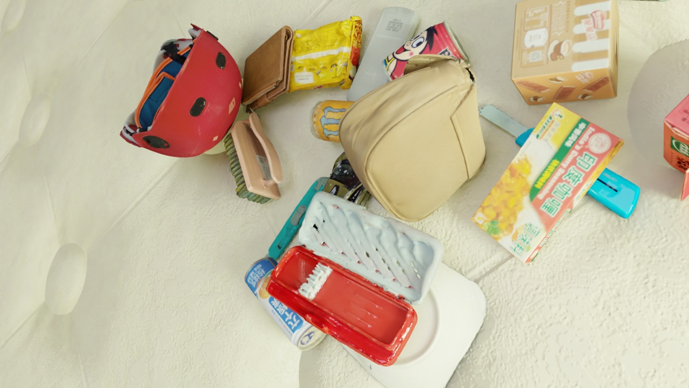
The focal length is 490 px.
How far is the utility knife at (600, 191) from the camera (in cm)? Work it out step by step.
Edge pixels: (484, 106), (635, 207)
Actual span across the view ≈ 20.0 cm
Apparent span = √((635 − 484)² + (207 − 106)²) = 182 px
Depth = focal length × actual span ÷ apparent span = 490 × 20.0 ÷ 182 = 53.8 cm
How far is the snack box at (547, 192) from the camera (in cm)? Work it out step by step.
Edge pixels: (589, 121), (499, 243)
Actual span across the view ≈ 16.1 cm
Apparent span = √((589 − 499)² + (243 − 121)²) = 152 px
Depth = focal length × actual span ÷ apparent span = 490 × 16.1 ÷ 152 = 51.9 cm
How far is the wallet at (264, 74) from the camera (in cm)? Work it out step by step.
Edge pixels: (289, 26), (248, 112)
Actual span across the view ≈ 15.1 cm
Apparent span = √((289 − 248)² + (112 − 26)²) = 95 px
Depth = focal length × actual span ÷ apparent span = 490 × 15.1 ÷ 95 = 77.9 cm
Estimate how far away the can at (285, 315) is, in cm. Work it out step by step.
Edge pixels: (254, 262), (311, 348)
Actual span across the view ≈ 14.1 cm
Apparent span = √((311 − 254)² + (348 − 262)²) = 103 px
Depth = focal length × actual span ÷ apparent span = 490 × 14.1 ÷ 103 = 67.1 cm
